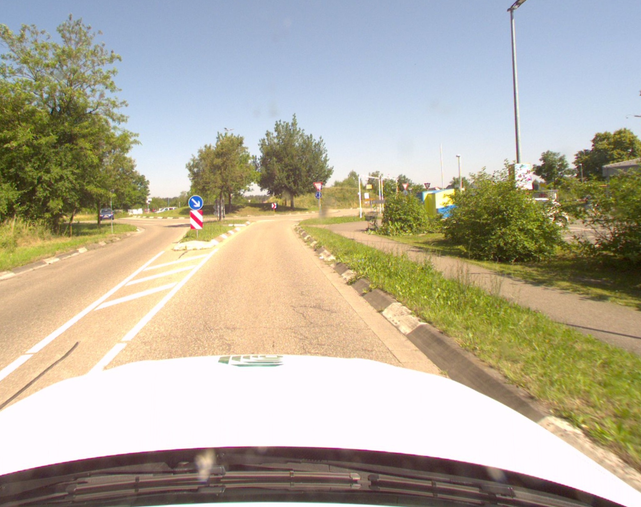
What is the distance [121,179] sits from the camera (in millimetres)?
29194

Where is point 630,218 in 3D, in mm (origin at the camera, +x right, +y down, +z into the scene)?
(7201, -926, 11125)

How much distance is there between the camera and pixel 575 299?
302 inches

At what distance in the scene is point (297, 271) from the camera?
9129mm

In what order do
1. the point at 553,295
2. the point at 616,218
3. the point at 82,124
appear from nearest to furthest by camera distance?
the point at 553,295 → the point at 616,218 → the point at 82,124

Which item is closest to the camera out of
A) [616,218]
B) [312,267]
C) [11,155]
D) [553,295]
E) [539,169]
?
[553,295]

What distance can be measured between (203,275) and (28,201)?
657 inches

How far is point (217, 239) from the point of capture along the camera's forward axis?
1628cm

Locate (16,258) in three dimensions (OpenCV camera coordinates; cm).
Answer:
(-919, 25, 1066)

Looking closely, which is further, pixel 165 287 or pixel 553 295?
pixel 553 295

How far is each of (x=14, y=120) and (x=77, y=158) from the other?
350 cm

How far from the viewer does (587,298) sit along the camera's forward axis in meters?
7.72

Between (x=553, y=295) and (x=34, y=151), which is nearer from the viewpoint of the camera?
(x=553, y=295)

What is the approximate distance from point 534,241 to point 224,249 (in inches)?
365

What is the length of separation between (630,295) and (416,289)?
4.42 m

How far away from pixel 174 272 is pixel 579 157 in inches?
3442

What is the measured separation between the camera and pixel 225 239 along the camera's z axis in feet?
56.8

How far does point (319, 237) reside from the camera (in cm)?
1623

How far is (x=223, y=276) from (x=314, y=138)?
1597 inches

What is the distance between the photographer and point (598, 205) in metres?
10.9

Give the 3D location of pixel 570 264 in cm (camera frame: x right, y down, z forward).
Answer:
(627, 17, 1189)

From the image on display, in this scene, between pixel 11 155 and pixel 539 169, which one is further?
pixel 539 169

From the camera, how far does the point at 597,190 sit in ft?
36.1
